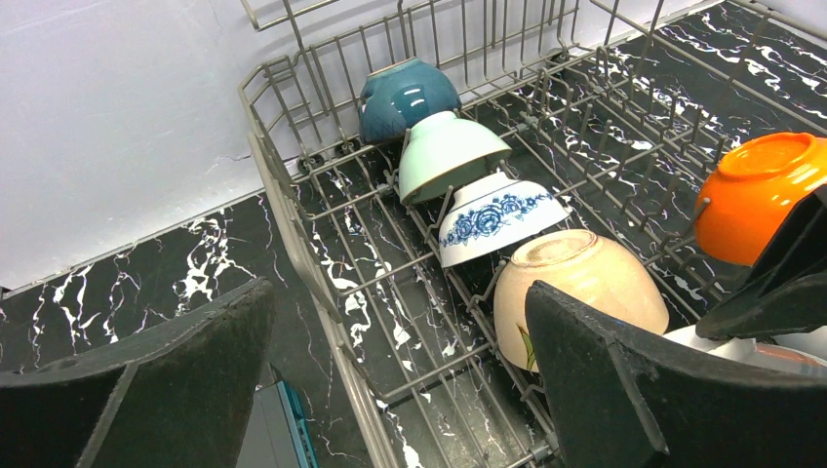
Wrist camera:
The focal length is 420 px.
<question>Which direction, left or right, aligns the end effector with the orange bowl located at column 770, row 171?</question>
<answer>right</answer>
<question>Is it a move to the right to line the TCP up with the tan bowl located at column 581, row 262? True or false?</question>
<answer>true</answer>
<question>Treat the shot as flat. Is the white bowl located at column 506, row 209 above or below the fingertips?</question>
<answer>above</answer>
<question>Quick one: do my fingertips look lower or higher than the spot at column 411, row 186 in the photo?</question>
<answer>lower</answer>
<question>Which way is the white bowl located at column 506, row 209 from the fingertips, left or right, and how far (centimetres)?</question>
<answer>8.0 cm to the right</answer>
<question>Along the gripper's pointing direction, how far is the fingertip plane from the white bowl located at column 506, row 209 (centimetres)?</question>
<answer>~14.2 cm</answer>
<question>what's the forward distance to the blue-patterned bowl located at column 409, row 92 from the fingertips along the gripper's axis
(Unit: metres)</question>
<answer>~0.319 m</answer>
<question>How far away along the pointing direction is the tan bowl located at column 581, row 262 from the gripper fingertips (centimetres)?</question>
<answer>~7.5 cm</answer>
